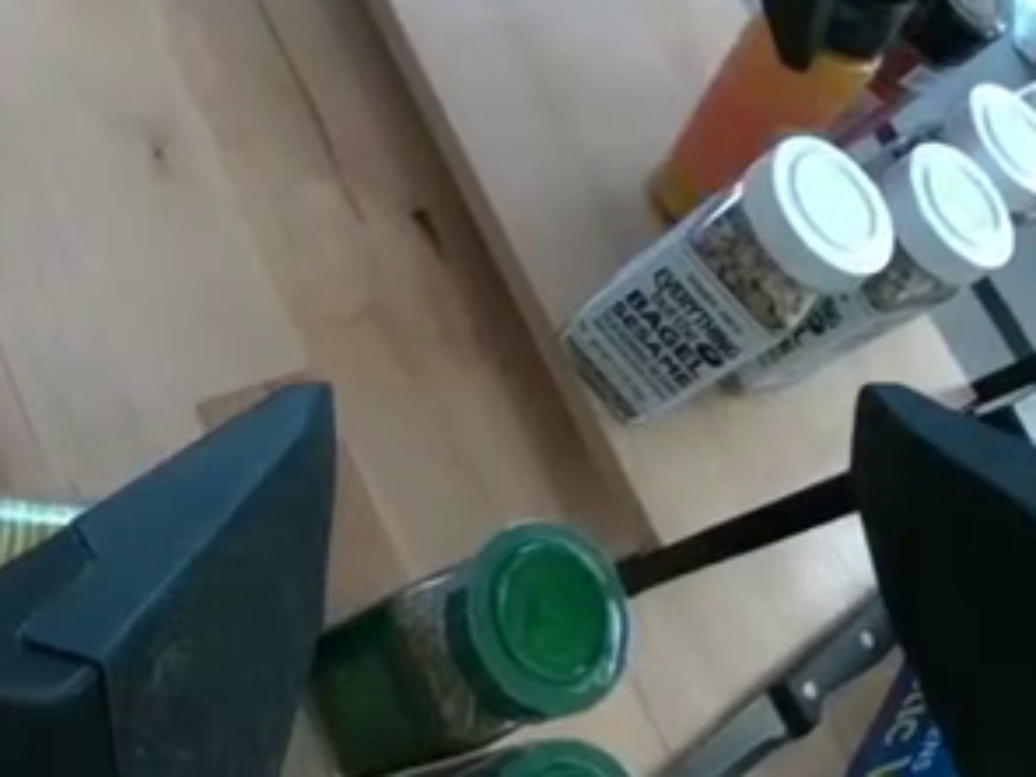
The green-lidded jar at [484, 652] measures 3.7 cm across.
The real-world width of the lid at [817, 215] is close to 4.3 cm.
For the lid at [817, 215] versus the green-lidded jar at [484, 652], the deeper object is the lid.
